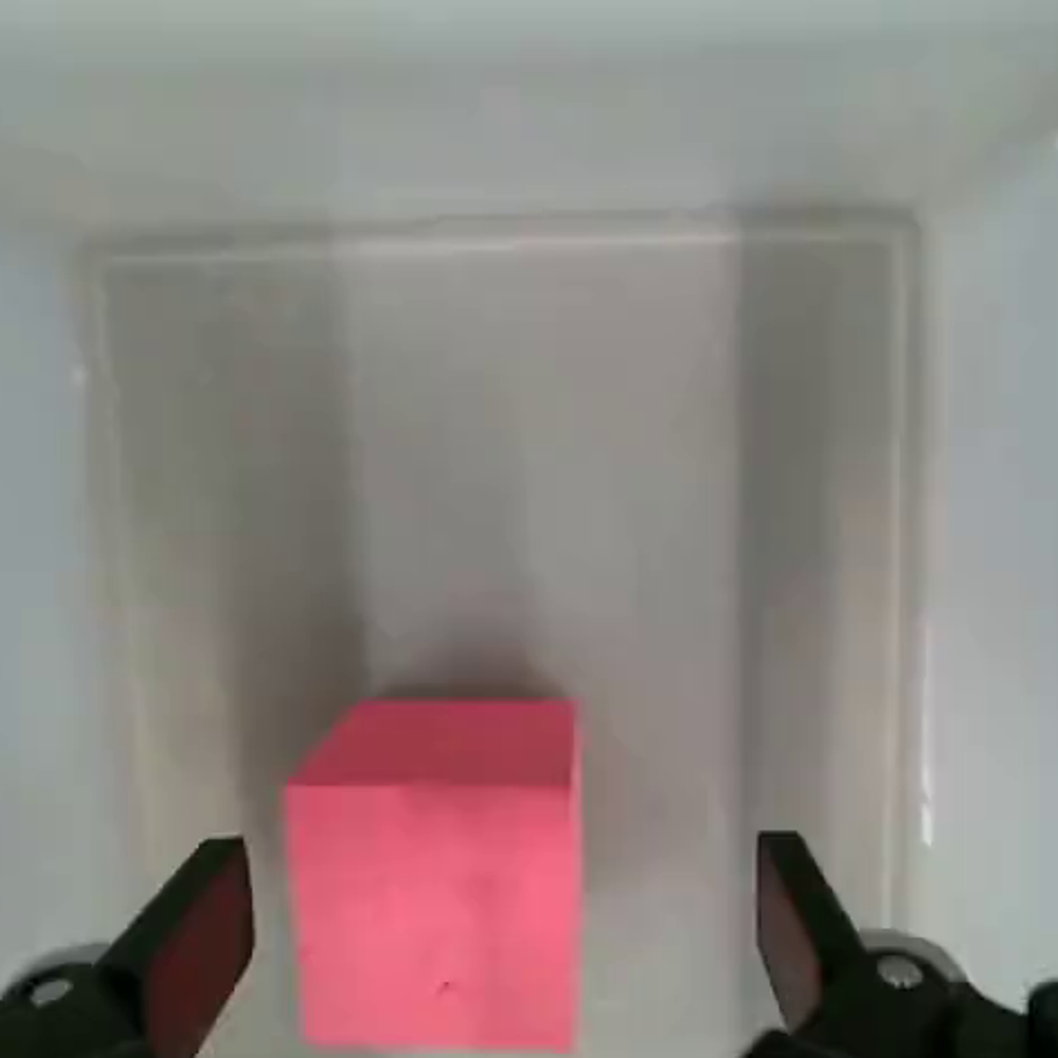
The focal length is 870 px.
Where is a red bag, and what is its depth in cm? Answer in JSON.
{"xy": [438, 867], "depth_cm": 17.2}
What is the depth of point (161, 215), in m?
0.210
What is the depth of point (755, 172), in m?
0.194
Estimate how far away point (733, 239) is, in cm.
21.5
